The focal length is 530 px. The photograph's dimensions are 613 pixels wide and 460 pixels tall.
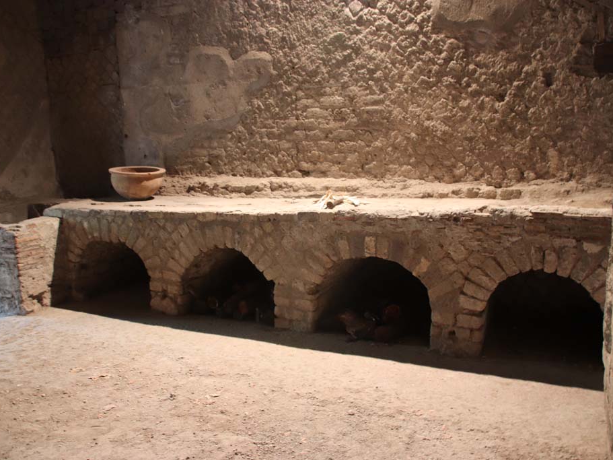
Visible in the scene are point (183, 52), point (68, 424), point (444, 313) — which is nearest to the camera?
point (68, 424)

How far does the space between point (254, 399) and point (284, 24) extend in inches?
195

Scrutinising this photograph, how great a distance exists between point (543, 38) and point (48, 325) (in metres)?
6.23

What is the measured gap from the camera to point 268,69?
23.7 feet

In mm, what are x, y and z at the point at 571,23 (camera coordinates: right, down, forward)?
(2743, -2137, 5499)

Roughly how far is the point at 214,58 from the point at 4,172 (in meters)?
3.52

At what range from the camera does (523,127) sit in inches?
232

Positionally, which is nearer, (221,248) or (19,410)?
(19,410)

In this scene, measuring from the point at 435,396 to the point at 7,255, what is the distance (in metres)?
5.00

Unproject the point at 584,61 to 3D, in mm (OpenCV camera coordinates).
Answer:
(2871, -1738, 5489)

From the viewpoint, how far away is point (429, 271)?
5.01 meters

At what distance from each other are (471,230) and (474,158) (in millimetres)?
1660

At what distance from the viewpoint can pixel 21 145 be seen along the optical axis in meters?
8.11

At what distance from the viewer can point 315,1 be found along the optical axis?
22.4 ft

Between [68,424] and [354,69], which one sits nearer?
[68,424]

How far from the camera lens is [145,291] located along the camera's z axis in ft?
24.2

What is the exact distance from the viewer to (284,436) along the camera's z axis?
3.70 m

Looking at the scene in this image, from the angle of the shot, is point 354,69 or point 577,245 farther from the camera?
point 354,69

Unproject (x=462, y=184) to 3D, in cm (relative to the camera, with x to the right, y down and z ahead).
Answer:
(184, -53, 626)

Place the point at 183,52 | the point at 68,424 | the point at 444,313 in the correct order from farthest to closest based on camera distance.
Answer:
the point at 183,52 → the point at 444,313 → the point at 68,424

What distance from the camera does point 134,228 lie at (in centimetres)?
636

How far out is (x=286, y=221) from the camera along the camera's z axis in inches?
219

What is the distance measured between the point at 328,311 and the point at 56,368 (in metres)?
2.76
